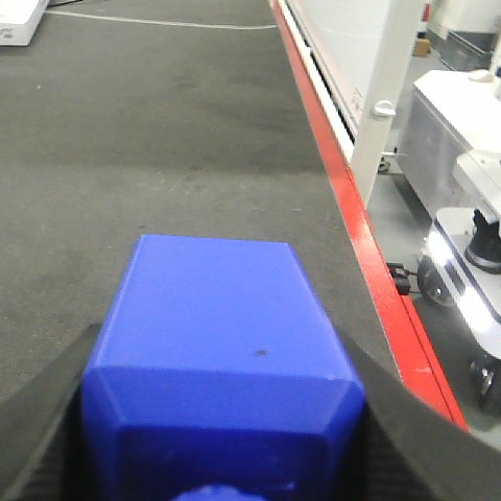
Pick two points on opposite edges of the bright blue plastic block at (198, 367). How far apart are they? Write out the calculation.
Physical size ≈ 4.6 cm
Opposite edges: (86, 367), (354, 367)
Size in pixels = 354 − 86 = 268 px
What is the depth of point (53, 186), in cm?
62.5
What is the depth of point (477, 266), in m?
1.266
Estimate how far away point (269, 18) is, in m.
1.362
